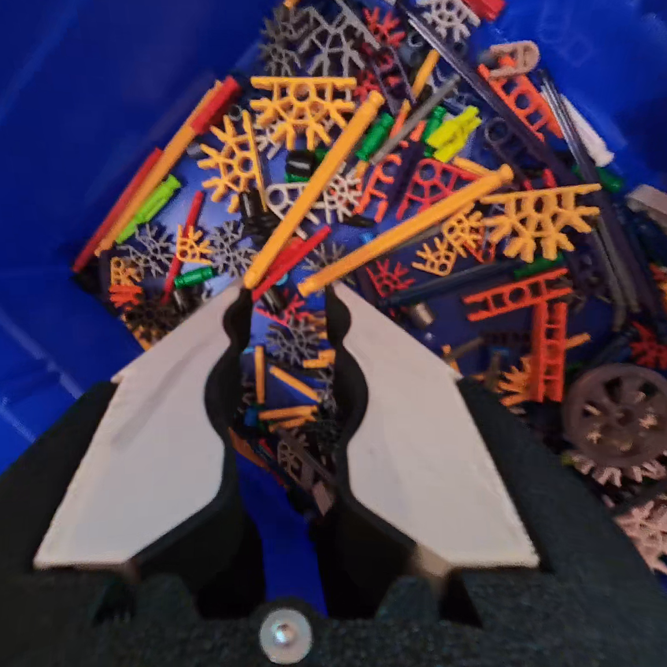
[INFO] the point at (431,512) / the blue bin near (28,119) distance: 0.138 metres
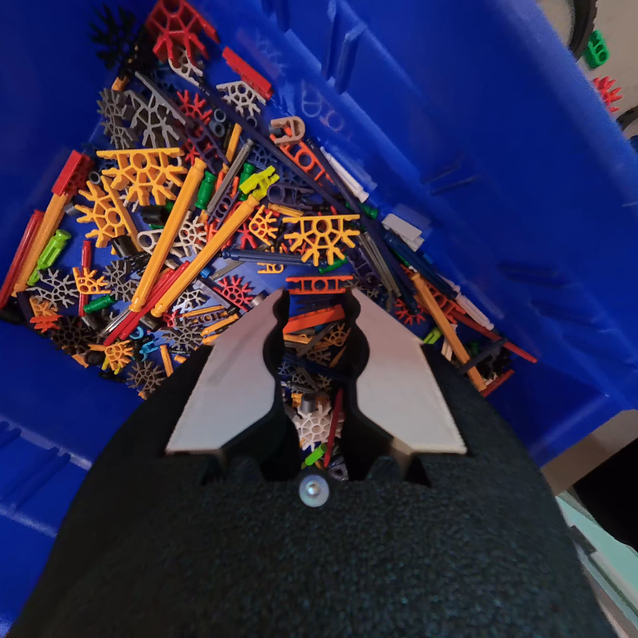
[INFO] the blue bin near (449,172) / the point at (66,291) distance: 0.193 metres
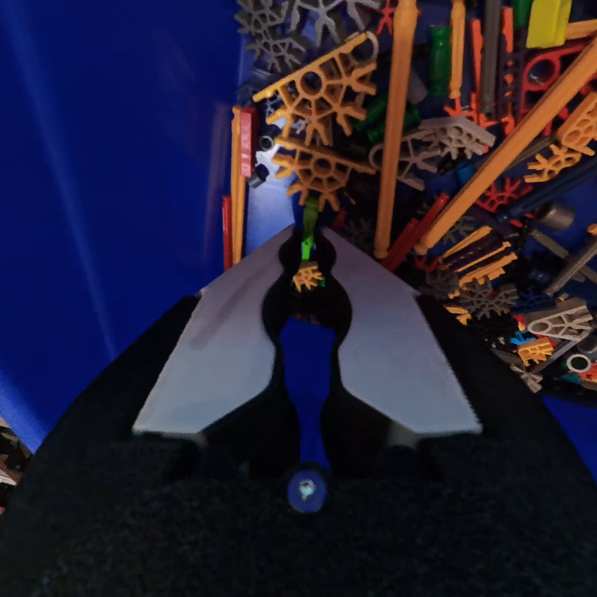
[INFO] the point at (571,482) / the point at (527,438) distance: 0.008 metres
